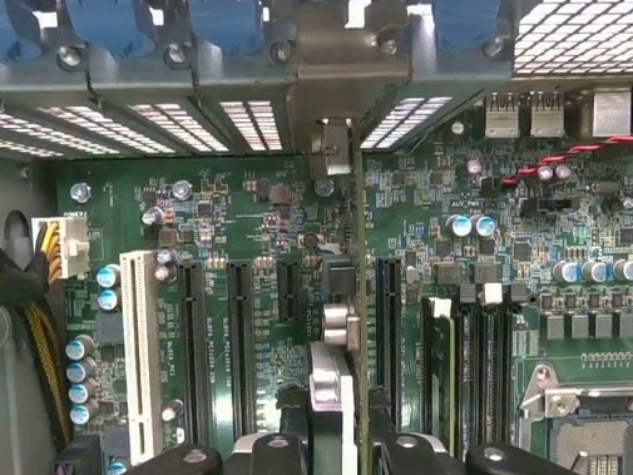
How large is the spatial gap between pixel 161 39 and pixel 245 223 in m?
0.12

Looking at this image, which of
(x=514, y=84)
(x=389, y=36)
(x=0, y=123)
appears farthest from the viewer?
(x=514, y=84)

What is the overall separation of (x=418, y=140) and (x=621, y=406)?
0.15 metres

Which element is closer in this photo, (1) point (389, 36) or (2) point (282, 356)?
(1) point (389, 36)

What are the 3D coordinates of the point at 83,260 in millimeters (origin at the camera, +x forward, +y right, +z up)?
(196, -93, -9)

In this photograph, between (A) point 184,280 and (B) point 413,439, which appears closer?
(B) point 413,439

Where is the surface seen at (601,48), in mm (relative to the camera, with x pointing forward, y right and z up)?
(144, 83, 55)

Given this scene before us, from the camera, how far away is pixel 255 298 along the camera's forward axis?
0.21m

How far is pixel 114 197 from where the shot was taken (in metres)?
0.20

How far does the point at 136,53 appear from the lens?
0.09 m

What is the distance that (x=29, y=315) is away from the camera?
183 millimetres

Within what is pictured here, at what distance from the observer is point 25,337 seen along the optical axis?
0.19 metres

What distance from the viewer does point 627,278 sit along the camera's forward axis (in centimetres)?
20.3

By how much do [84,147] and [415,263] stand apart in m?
0.13

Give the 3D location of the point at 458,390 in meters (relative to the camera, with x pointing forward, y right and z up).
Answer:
(0.208, 0.060, -0.065)

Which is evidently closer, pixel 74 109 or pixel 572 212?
pixel 74 109

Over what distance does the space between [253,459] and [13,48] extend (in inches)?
3.52

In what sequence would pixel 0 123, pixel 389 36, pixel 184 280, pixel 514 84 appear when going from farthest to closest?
pixel 184 280
pixel 514 84
pixel 0 123
pixel 389 36

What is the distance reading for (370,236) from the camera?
20.7cm

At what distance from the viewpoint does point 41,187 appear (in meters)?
0.20

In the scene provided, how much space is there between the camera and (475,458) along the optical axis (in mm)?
98

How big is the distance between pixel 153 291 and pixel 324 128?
0.11 m

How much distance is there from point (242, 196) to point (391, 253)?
67 millimetres
